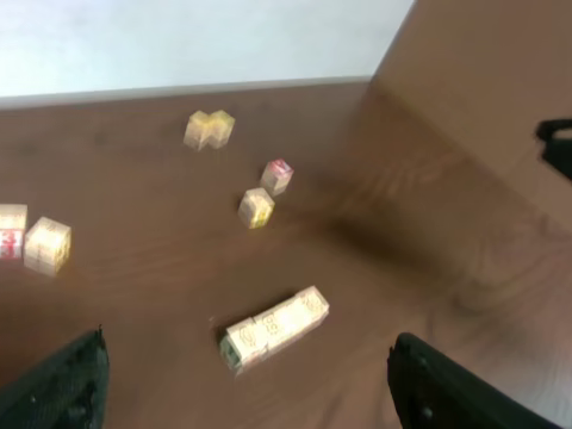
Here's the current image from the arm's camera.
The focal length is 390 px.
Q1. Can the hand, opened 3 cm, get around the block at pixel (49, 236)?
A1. No.

